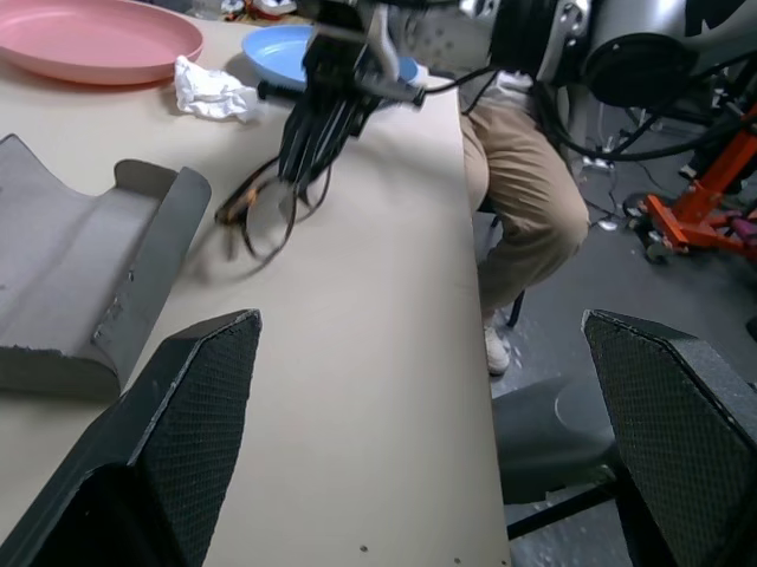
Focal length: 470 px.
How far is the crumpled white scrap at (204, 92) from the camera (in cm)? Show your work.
True span ≈ 7.4 cm
Edges: (174, 81), (257, 112)
Apparent span = √((257 - 174)² + (112 - 81)²) = 89 px
Depth = focal length · true span / apparent span = 470 · 7.4 / 89 = 39.1 cm
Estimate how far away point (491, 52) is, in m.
0.336
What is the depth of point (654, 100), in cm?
31.4
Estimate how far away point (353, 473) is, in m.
0.197
